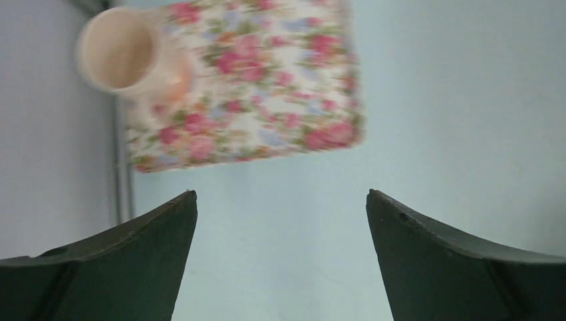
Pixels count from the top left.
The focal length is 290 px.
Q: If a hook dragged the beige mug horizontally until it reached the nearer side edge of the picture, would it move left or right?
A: left
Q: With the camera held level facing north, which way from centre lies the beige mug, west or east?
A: west
